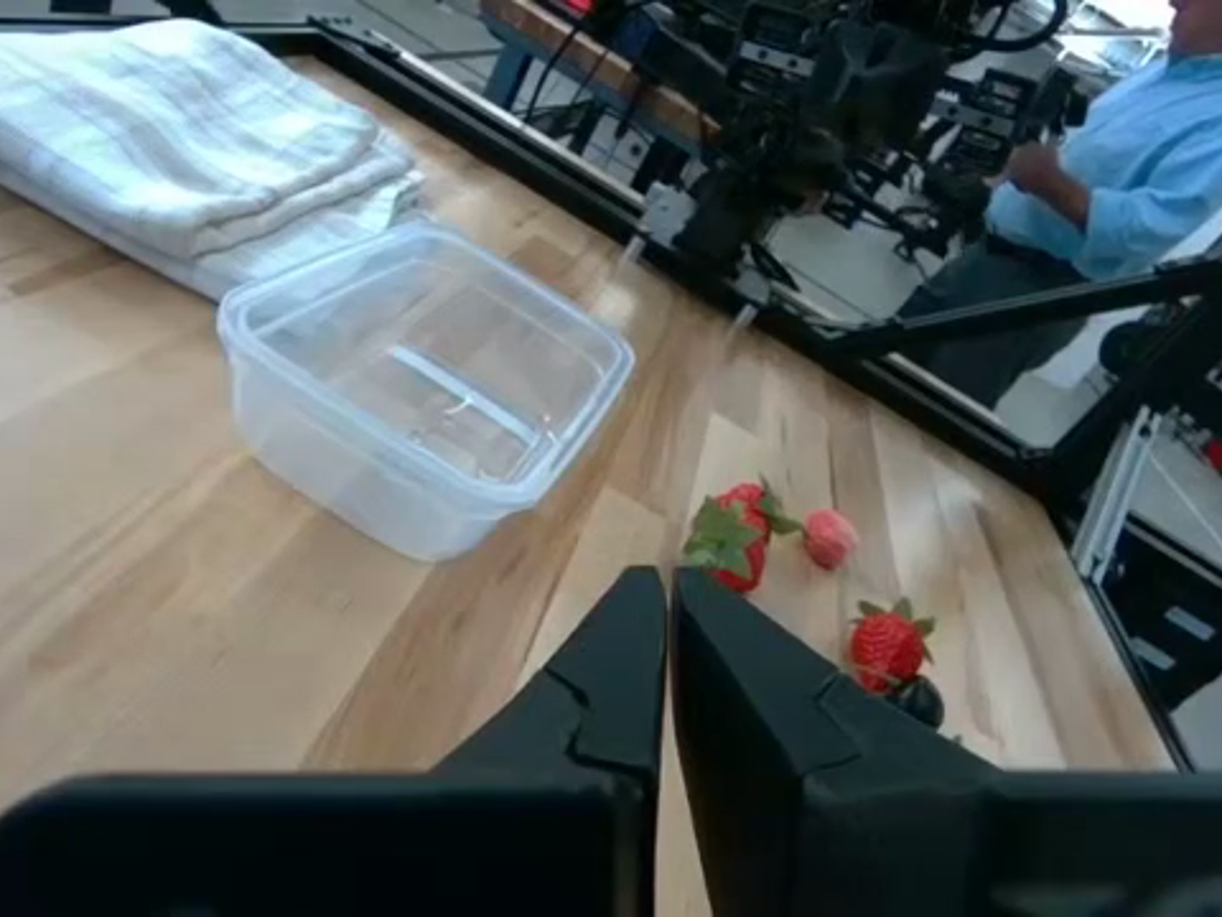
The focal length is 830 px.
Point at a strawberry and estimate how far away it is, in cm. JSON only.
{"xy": [889, 635], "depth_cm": 36.9}
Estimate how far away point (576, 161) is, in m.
0.735
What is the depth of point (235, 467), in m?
0.286
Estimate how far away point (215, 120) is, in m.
0.429
